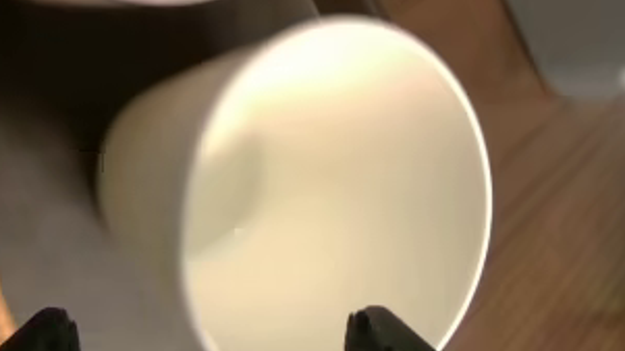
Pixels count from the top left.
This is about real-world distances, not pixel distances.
Q1. Please compute the straight-line distance between the spot at pixel 590,339 and the spot at pixel 214,117. Roughly is fine.
A1. 262 millimeters

Q2. Camera-to-spot at pixel 497,281 range? Roughly is fine.
A2. 290 millimeters

Q3. What's the as-the-crow-flies distance from the spot at pixel 497,281 to the spot at pixel 109,337? Roughly is fine.
A3. 162 millimeters

Q4. Camera distance of the spot at pixel 214,117? Roughly is fine.
A4. 120 millimeters

Q5. How far away from the viewer does the spot at pixel 40,322 sit? Roughly is fine.
A5. 82 millimeters

